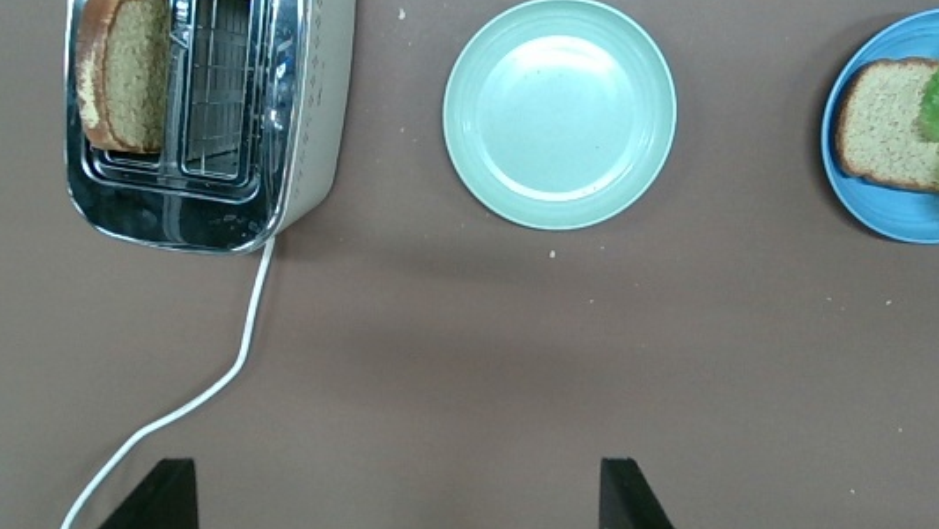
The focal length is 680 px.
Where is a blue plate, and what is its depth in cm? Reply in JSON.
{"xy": [906, 216], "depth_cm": 59.6}
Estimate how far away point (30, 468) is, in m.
0.70
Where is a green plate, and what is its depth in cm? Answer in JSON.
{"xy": [562, 99], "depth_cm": 59.9}
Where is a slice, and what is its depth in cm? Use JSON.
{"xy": [124, 29], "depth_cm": 40.8}
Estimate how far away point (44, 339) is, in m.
0.67
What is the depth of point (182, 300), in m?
0.66
